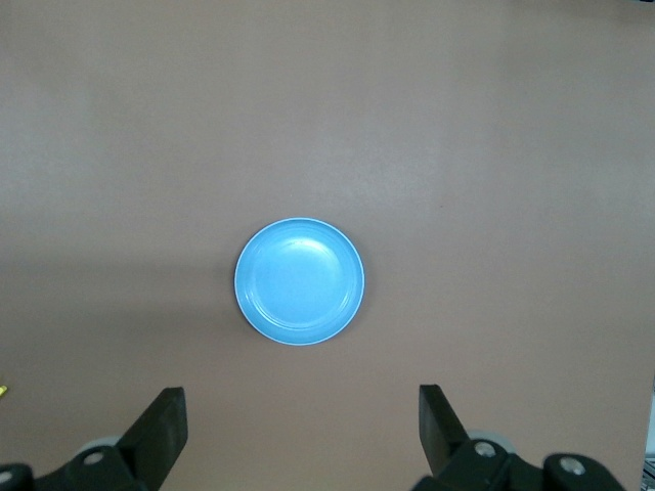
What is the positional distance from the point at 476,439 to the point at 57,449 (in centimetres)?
74.4

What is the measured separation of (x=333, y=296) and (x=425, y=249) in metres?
0.167

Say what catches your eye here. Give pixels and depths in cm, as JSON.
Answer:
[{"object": "blue plate", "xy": [298, 281], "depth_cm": 62.4}]

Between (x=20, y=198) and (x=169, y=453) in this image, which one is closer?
(x=169, y=453)

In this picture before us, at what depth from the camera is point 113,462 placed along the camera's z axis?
0.101 m

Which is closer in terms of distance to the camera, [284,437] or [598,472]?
[598,472]

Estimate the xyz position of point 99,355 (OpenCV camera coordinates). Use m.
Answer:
(-0.359, 0.169, 0.614)

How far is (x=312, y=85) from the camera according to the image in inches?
23.92

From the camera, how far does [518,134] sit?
0.638 m

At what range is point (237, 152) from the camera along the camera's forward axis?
1.991ft

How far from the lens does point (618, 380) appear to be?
0.684 metres

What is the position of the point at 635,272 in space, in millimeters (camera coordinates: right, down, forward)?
(523, 44, 671)

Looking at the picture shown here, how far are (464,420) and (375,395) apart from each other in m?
0.161

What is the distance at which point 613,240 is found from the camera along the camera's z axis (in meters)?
0.664

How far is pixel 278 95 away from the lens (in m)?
0.605

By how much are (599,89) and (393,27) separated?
354 mm

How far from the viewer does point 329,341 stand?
0.640 meters
